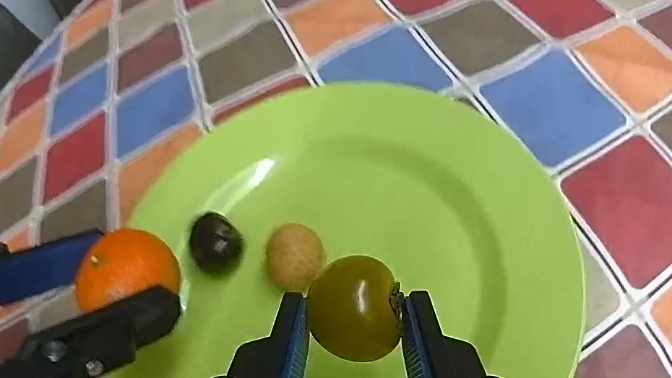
If the lens is focused on the smooth olive-green tomato at pixel [354, 298], should I tell the photographer to turn the focus nearer or farther to sharpen the dark fruit at pixel [213, 242]?
Farther.
Suppose the right side of the image were blacked out. Would the dark fruit at pixel [213, 242] be hidden?
No.
Starting at the dark fruit at pixel [213, 242] in the picture, which horizontal direction leads toward the smooth olive-green tomato at pixel [354, 298], left or right?
Right.
